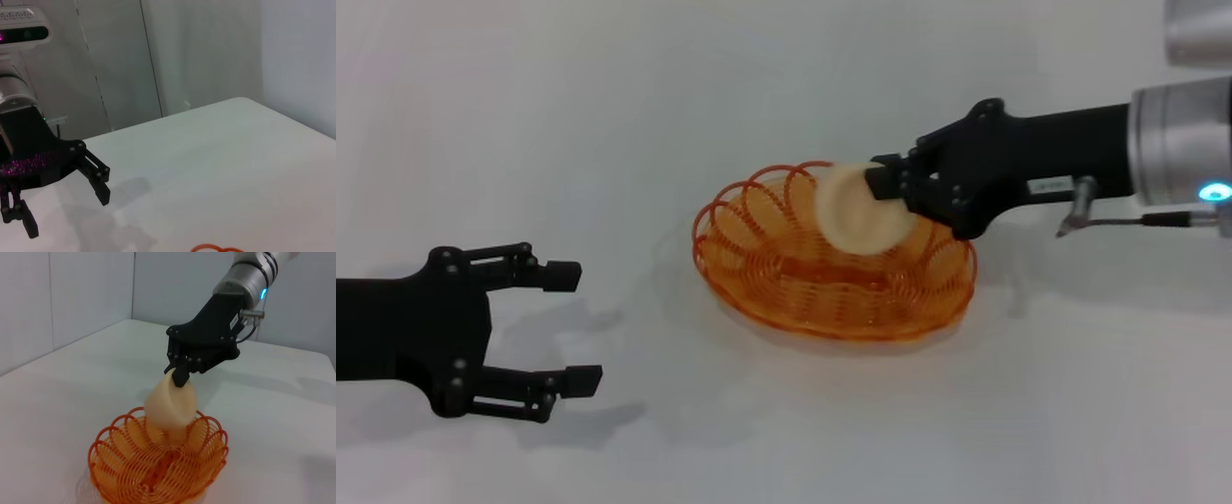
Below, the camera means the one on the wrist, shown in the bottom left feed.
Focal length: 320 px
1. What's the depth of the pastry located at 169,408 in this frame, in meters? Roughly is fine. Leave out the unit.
0.36
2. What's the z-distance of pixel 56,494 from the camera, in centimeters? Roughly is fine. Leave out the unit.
32
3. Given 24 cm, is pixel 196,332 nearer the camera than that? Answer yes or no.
No.
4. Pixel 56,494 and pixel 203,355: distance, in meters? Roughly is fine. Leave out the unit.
0.23
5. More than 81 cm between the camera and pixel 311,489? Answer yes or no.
No.
